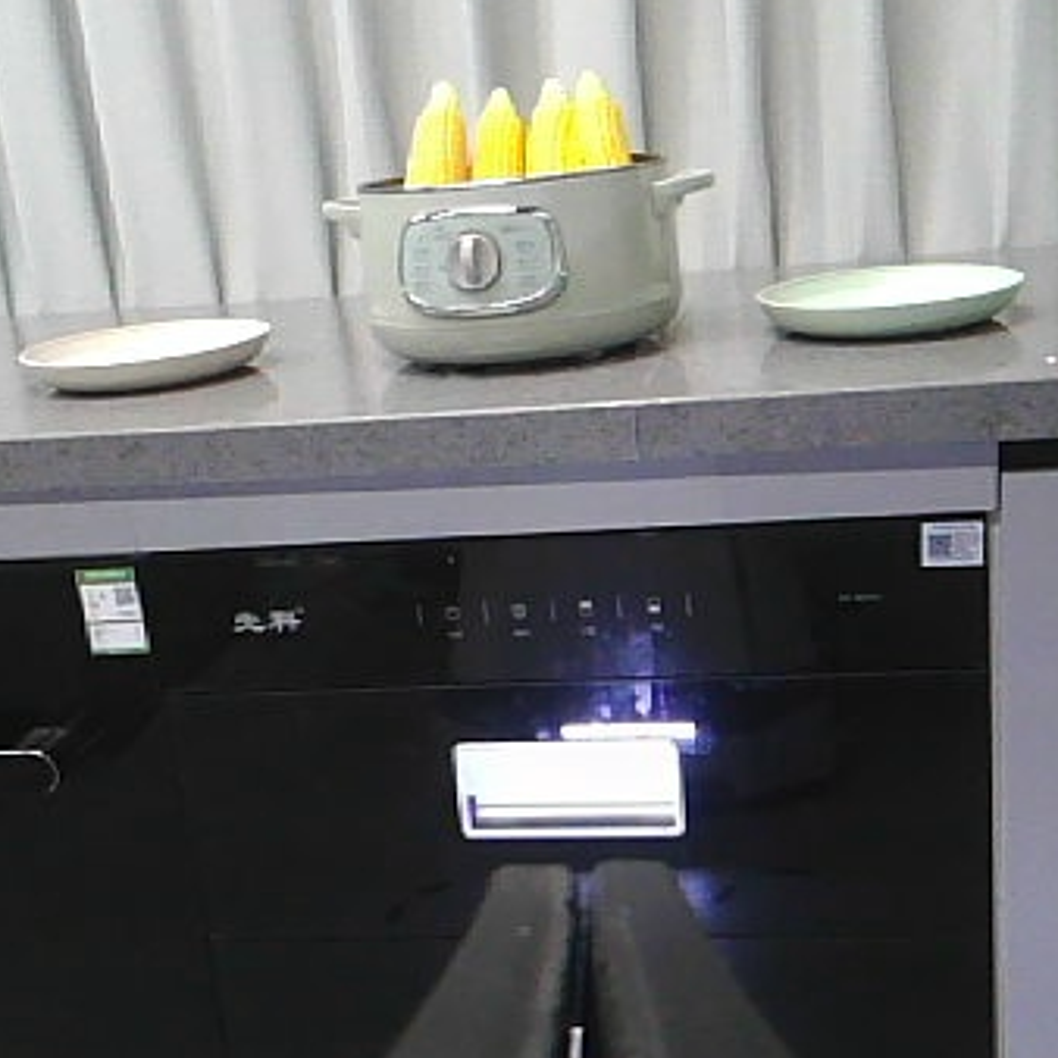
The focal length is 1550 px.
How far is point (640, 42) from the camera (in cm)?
153.0
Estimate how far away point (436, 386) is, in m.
1.111
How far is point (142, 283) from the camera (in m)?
1.689
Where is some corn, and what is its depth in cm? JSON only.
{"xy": [499, 133], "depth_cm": 124.7}
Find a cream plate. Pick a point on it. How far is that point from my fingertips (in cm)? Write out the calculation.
Where the fingertips would meet: pixel (585, 980), depth ≈ 12.0 cm
Cream plate: pixel (931, 295), depth ≈ 120.7 cm
Ahead = object depth - fingertip depth = 120.7 - 12.0 = 108.7 cm
Right of the fingertips ≈ 26.9 cm
Down from the fingertips ≈ -26.1 cm
Straight-line distance = sqrt(ahead^2 + right^2 + down^2) = sqrt(108.7^2 + 26.9^2 + (-26.1)^2) = 115.0 cm
